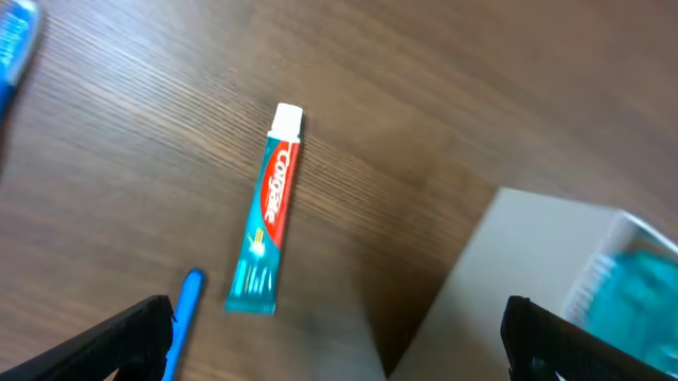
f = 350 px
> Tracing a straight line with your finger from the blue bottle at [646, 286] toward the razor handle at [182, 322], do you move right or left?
left
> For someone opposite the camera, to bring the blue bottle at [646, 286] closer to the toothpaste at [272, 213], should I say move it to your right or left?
right
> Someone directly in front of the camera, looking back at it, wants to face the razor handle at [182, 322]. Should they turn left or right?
right
